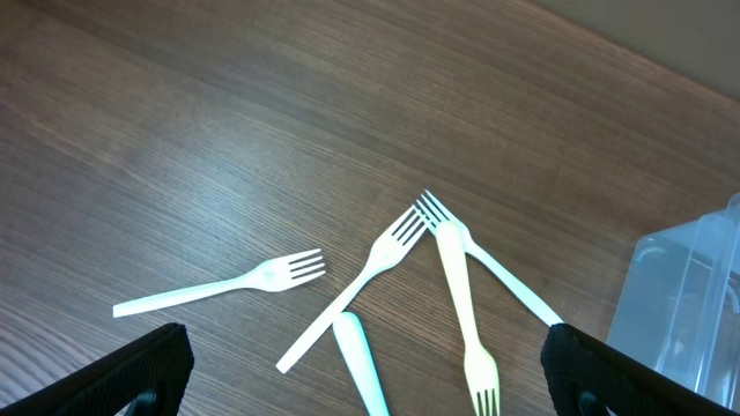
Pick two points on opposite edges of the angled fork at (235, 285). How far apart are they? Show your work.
Actual size: about 16.8 cm
Edges: (113, 316), (323, 263)
Size in pixels = sqrt((323 - 113)^2 + (316 - 263)^2) = 217 px
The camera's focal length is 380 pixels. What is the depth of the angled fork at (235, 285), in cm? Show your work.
Depth = focal length * actual size / size in pixels = 380 * 16.8 / 217 = 29.4 cm
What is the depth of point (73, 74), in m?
0.34
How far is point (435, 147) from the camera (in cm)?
35.9
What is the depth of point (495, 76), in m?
0.39
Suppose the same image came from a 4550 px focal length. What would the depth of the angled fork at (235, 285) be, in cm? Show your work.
Depth = focal length * actual size / size in pixels = 4550 * 16.8 / 217 = 352.3 cm
